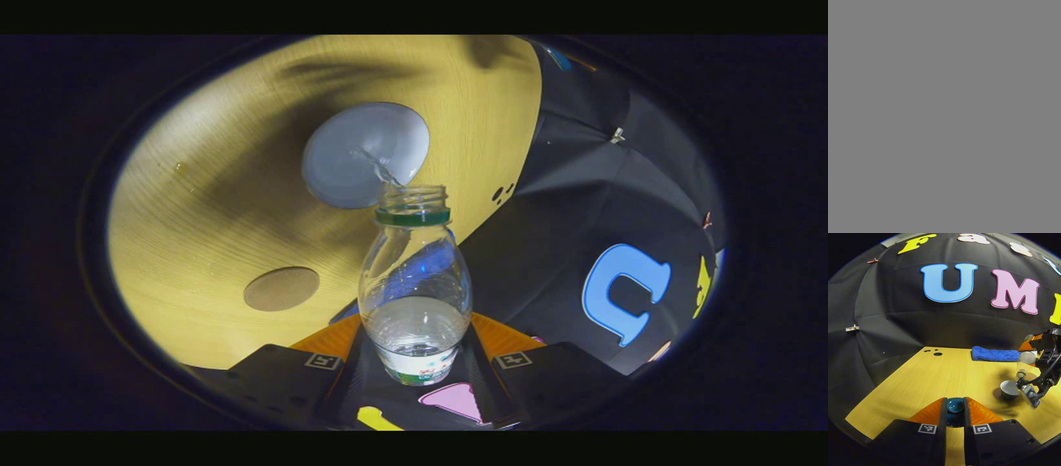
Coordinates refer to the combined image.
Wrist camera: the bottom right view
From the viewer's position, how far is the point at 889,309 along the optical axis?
1.960 feet

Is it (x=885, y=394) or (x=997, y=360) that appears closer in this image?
(x=885, y=394)

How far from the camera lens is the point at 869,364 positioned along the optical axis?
1.899 feet

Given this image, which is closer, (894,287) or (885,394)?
(885,394)

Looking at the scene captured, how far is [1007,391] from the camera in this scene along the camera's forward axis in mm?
247

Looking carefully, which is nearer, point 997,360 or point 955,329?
point 997,360

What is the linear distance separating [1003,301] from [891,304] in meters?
0.706

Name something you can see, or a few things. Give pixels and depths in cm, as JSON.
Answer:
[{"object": "teacup lid", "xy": [955, 405], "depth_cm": 11.9}]

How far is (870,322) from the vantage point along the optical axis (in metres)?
0.551

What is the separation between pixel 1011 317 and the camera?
20.63 inches

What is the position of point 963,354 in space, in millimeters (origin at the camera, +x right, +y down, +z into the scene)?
(117, 35, 646)

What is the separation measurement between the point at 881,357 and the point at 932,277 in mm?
676

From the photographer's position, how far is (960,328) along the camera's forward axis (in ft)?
2.081

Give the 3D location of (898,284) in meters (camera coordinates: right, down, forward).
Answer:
(-0.316, -0.479, 0.507)

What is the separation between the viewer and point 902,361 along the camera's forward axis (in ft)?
2.450

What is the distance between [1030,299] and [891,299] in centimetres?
91.0

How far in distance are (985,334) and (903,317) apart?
0.546 meters

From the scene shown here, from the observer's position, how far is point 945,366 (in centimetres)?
50.7
